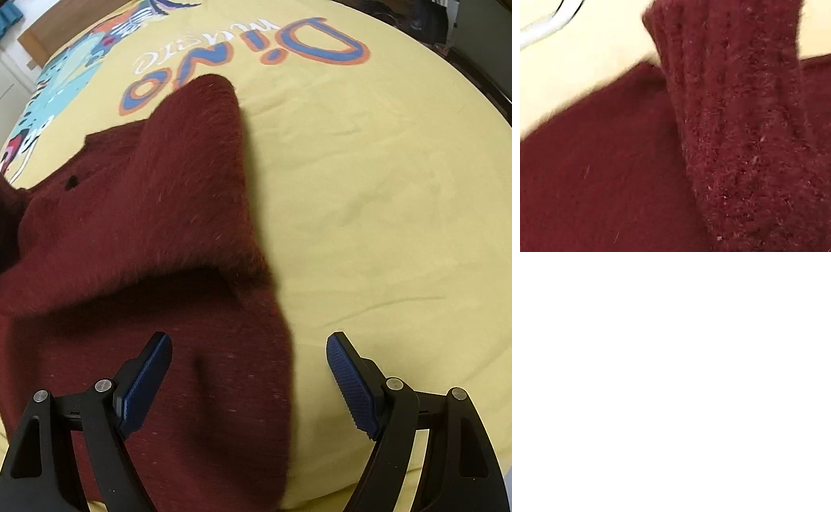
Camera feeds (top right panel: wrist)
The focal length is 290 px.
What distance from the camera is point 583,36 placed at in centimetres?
24.3

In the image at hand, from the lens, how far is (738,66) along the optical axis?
0.116 meters

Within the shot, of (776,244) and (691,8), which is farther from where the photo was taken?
(691,8)

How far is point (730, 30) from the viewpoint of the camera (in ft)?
0.399

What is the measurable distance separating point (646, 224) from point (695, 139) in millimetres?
61

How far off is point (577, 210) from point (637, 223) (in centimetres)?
3.9

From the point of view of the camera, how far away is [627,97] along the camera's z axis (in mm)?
187

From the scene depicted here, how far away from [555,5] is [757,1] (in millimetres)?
247

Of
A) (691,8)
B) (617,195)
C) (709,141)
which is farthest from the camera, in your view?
(617,195)

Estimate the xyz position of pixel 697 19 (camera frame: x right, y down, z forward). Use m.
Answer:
(0.007, -0.049, 0.128)

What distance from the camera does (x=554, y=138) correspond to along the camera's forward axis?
0.617ft

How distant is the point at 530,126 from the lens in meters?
0.208

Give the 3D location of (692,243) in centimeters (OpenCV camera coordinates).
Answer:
(0.7, 5.8, 13.7)

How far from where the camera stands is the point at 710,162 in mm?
106

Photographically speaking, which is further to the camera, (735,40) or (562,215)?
(562,215)

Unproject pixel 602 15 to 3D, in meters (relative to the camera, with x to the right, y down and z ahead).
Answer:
(-0.072, -0.100, 0.252)

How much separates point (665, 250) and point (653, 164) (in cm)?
4.8

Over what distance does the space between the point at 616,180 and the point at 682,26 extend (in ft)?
0.293

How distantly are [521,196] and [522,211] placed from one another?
0.011 m

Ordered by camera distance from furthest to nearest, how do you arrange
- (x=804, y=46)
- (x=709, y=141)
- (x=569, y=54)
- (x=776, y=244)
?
(x=569, y=54)
(x=804, y=46)
(x=709, y=141)
(x=776, y=244)

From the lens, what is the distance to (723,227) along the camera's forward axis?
3.75 inches

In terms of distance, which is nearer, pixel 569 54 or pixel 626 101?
pixel 626 101

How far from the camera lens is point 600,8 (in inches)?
10.23
